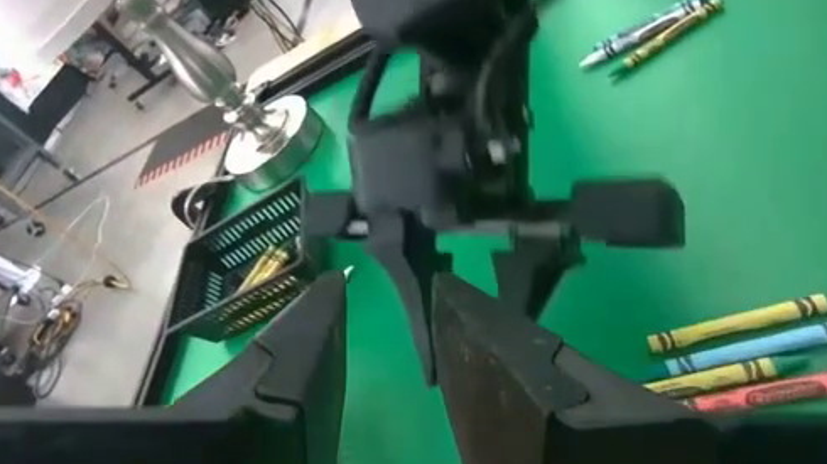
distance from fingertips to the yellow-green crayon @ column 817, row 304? about 25.1 cm
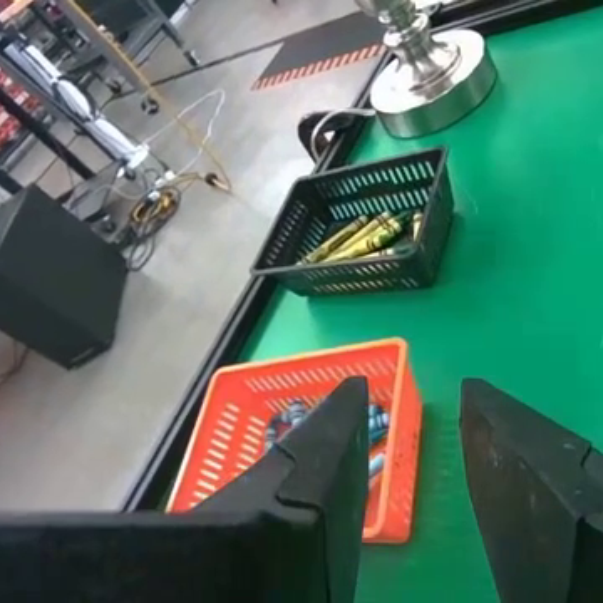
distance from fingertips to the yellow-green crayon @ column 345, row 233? about 38.0 cm
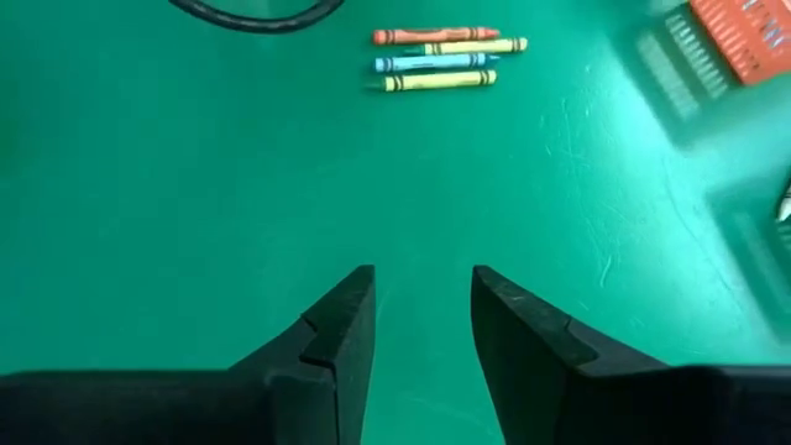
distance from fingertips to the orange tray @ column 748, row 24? about 36.4 cm
